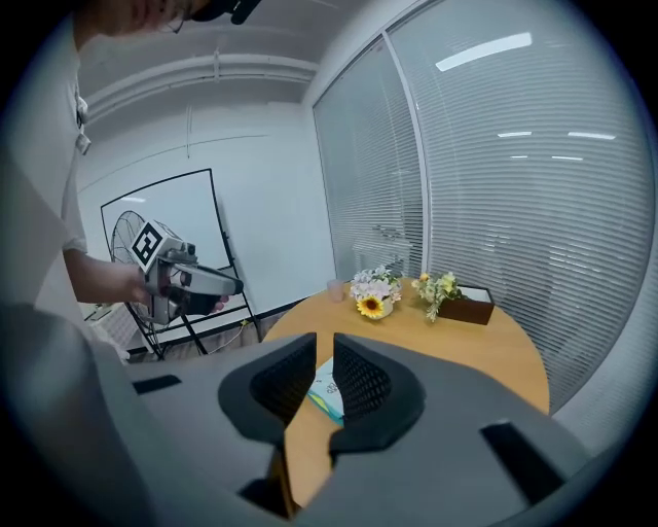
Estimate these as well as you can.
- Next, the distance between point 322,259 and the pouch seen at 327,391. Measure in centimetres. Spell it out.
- one hundred seventy-four centimetres
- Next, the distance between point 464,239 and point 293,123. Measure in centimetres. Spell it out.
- two hundred nine centimetres
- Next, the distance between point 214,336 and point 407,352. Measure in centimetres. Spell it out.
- two hundred twenty-seven centimetres
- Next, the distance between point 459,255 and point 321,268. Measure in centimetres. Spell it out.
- one hundred fifty-eight centimetres
